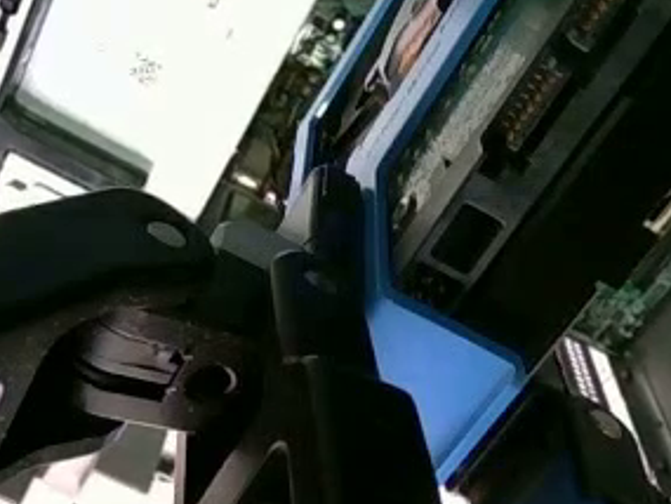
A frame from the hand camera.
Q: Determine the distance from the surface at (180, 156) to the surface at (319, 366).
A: It's about 25.2 cm.
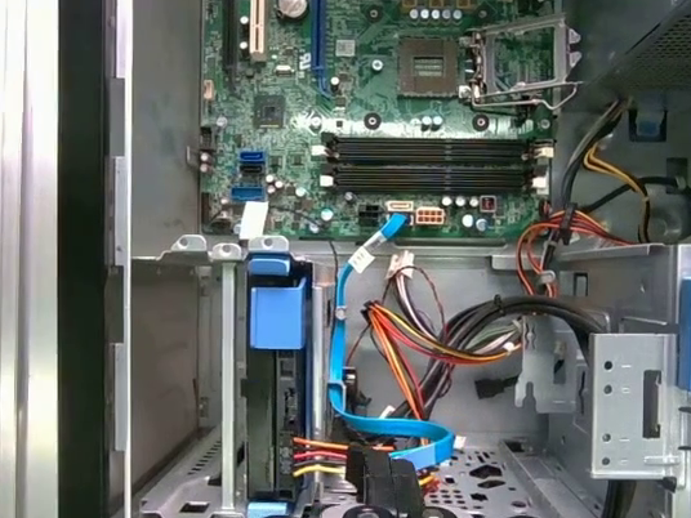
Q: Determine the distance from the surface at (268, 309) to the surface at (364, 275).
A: It's about 15.3 cm.
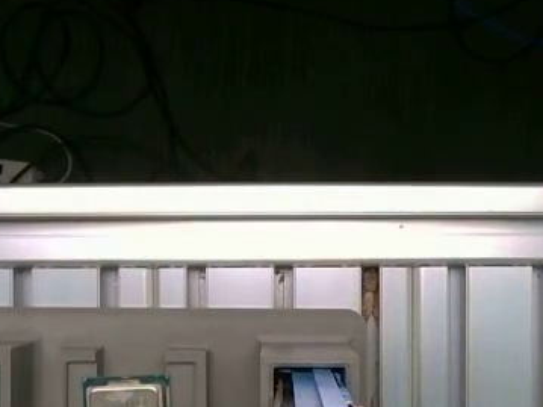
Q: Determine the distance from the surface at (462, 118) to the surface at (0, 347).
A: It's about 101.7 cm.
